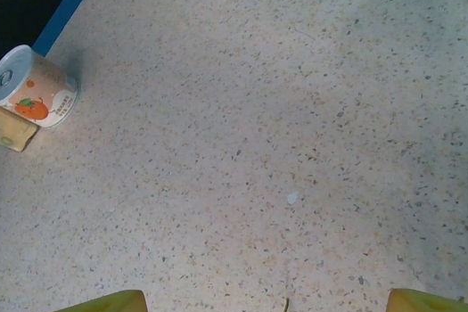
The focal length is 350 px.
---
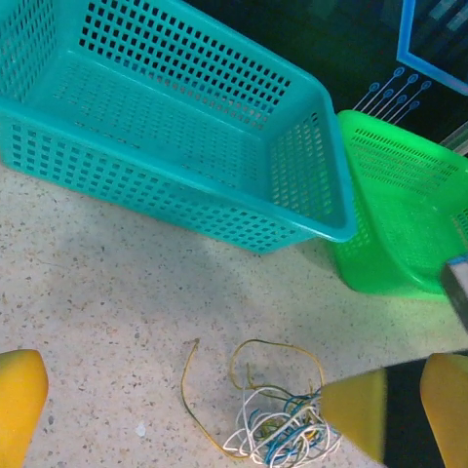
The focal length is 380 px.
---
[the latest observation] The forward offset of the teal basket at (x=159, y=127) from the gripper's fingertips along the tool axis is 38.9 cm.
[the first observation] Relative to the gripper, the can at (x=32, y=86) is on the left.
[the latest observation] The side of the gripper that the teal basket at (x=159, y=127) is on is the left.
